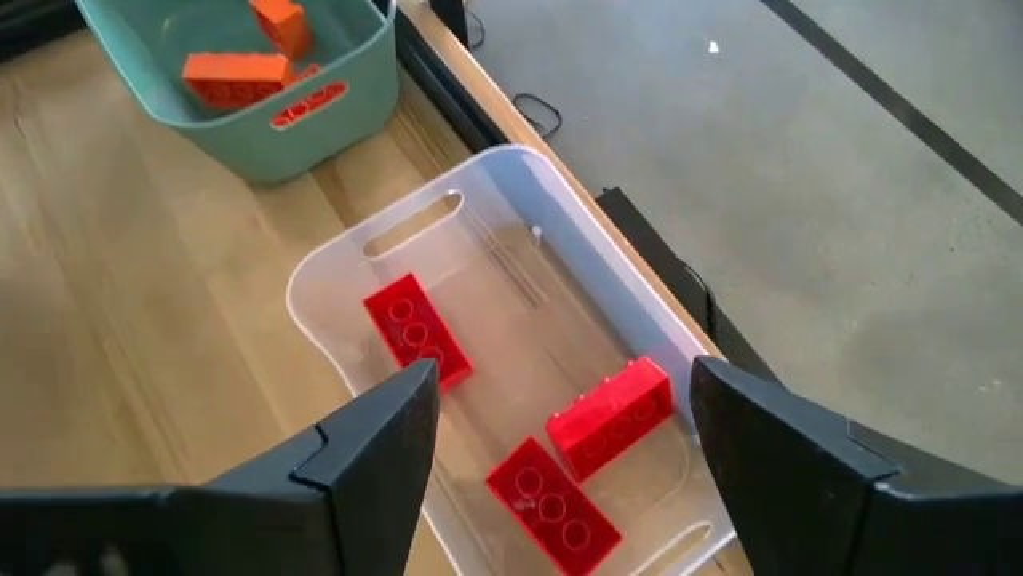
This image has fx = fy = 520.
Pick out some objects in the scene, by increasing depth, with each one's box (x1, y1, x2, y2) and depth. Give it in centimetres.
- red toy brick: [486, 437, 622, 576], 24.2 cm
- red toy brick: [547, 357, 673, 482], 24.8 cm
- red toy brick: [363, 274, 473, 390], 27.6 cm
- teal plastic bin: [77, 0, 398, 184], 29.8 cm
- clear plastic bin: [288, 146, 734, 576], 30.6 cm
- orange toy brick: [182, 53, 296, 110], 32.4 cm

